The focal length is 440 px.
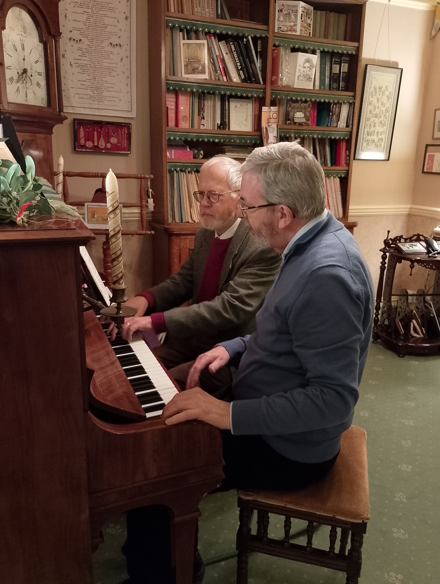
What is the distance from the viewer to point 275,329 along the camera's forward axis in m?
1.08

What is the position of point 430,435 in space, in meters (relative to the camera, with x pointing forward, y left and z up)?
(2.23, -1.07, -0.73)

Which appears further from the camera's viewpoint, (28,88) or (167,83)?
(167,83)

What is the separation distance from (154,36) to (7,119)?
67.8 inches

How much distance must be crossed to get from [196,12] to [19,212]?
2.44 metres

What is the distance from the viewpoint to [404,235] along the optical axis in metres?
4.04

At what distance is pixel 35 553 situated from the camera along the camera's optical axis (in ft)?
2.70

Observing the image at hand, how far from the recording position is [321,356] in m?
0.96

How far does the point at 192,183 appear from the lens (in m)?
2.85

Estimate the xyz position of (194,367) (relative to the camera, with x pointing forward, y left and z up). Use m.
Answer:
(1.34, 0.08, -0.23)

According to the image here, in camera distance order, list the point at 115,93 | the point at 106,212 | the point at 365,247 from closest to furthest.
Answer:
the point at 106,212 → the point at 115,93 → the point at 365,247

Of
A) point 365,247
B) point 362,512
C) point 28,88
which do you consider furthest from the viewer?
point 365,247

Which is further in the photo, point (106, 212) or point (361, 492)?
point (106, 212)

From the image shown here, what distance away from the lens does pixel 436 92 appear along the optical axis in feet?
11.9

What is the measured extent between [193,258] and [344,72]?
211cm

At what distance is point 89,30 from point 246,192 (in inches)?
84.5

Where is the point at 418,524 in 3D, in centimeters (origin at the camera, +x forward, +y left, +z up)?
(167, -75, -88)

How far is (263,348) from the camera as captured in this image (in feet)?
3.74

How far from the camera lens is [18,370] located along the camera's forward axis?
72 centimetres

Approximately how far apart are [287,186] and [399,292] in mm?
2829

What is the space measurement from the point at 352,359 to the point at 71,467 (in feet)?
2.01

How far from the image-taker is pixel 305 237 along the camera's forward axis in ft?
3.57

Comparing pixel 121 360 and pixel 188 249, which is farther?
pixel 188 249
